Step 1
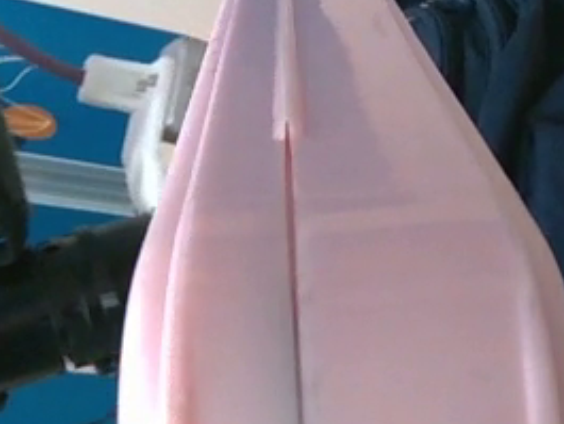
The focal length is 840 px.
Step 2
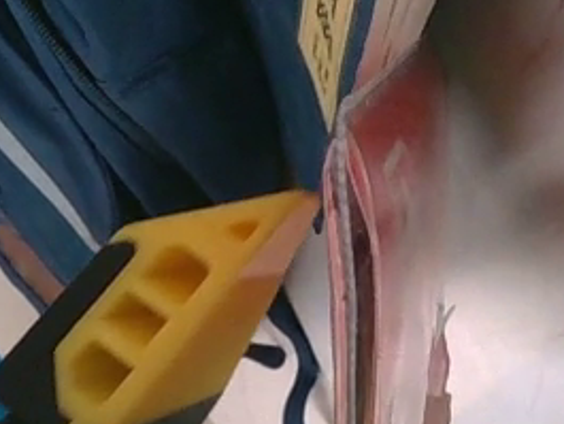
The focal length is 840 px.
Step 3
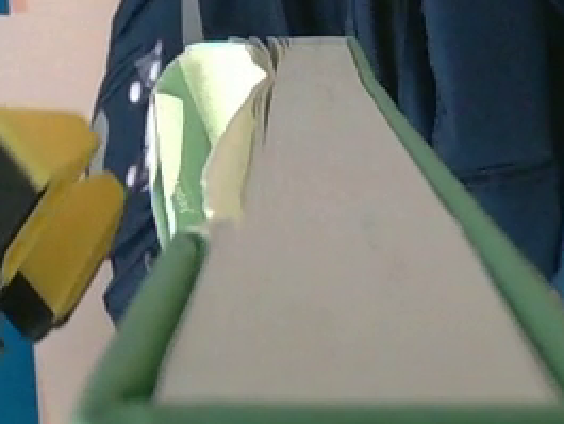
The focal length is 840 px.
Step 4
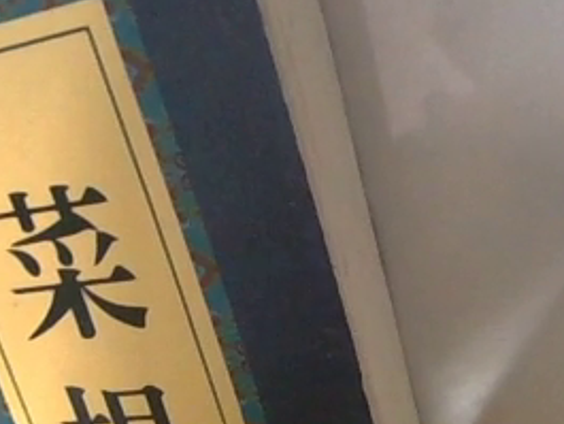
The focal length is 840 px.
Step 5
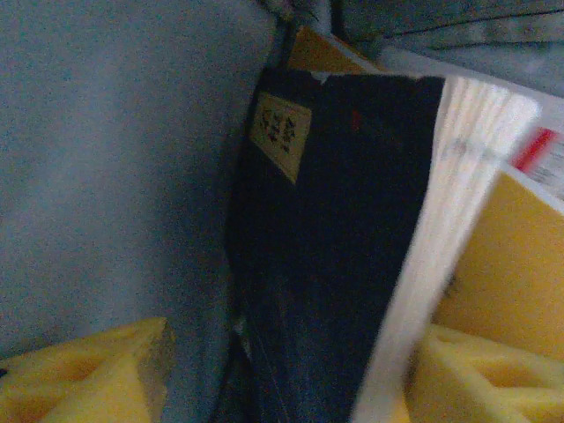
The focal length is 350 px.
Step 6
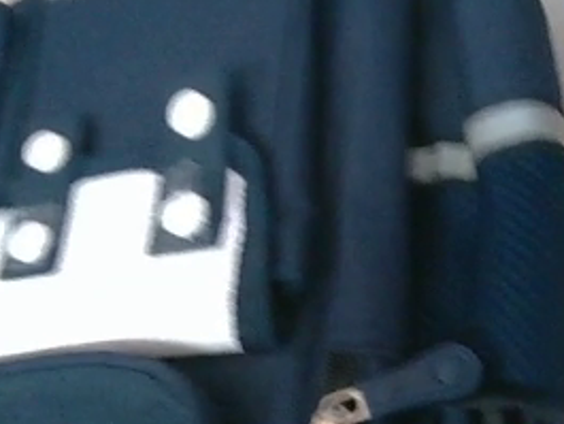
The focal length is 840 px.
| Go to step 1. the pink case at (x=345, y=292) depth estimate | 57 mm. |
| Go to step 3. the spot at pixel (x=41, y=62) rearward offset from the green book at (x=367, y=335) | 827 mm. |
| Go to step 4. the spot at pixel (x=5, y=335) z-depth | 89 mm. |
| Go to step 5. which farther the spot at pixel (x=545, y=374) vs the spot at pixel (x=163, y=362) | The spot at pixel (x=163, y=362). |
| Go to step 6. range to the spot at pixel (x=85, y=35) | 316 mm. |
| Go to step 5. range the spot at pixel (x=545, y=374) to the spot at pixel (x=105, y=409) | 80 mm. |
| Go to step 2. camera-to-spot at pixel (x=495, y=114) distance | 219 mm. |
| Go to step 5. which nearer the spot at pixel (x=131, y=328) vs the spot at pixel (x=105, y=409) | The spot at pixel (x=105, y=409). |
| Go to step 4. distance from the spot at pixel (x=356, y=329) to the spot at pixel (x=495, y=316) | 14 mm. |
